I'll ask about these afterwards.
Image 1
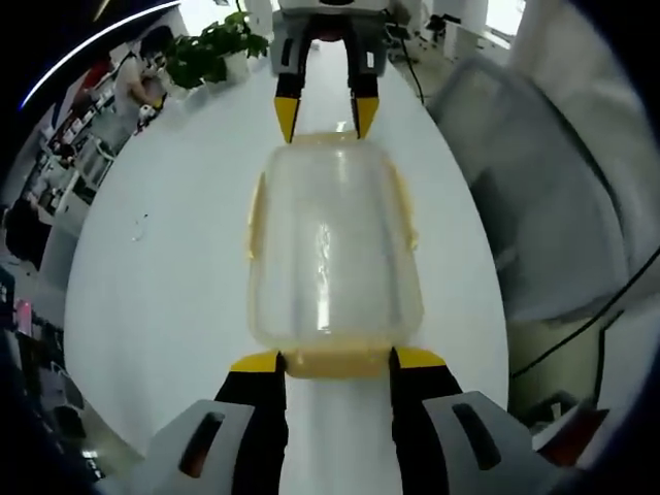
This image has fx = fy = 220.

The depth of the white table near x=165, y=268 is 0.273 meters.
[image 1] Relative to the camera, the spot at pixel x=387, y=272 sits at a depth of 0.195 meters.
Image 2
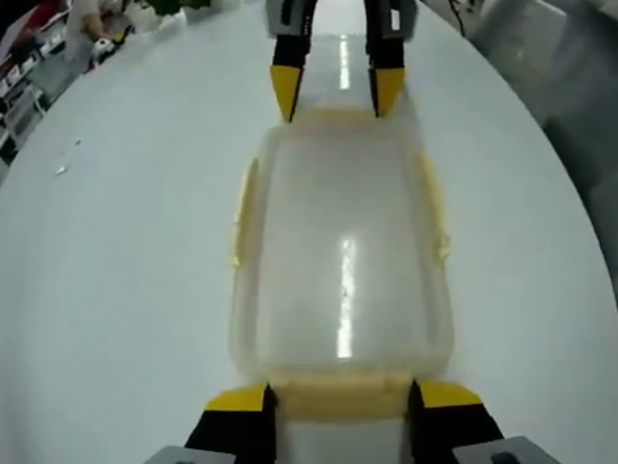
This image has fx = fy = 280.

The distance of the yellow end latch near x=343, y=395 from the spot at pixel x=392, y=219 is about 0.104 meters.
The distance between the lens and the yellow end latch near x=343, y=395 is 0.107 meters.
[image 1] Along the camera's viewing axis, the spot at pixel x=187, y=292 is 0.254 meters out.
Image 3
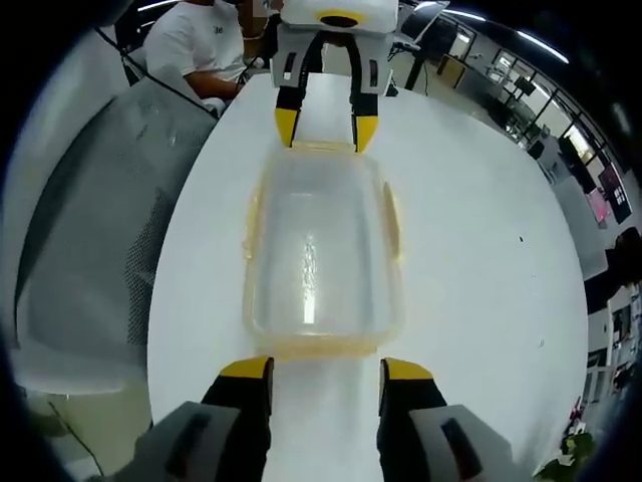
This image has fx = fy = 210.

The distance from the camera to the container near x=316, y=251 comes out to 0.225 meters.
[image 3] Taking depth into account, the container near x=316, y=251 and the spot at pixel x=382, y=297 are 0.086 meters apart.
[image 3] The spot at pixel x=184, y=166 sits 0.266 meters from the camera.
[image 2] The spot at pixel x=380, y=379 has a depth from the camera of 0.110 meters.
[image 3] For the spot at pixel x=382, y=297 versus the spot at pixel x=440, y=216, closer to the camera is the spot at pixel x=382, y=297.
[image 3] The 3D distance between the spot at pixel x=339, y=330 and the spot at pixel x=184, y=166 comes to 0.332 meters.
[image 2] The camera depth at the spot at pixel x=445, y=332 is 0.126 meters.
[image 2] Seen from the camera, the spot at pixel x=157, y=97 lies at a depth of 0.305 meters.
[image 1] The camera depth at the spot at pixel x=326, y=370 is 0.114 meters.
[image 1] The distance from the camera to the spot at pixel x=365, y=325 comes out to 0.180 meters.
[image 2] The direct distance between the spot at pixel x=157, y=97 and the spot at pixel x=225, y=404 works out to 0.374 meters.
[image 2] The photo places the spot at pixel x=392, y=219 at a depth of 0.163 meters.
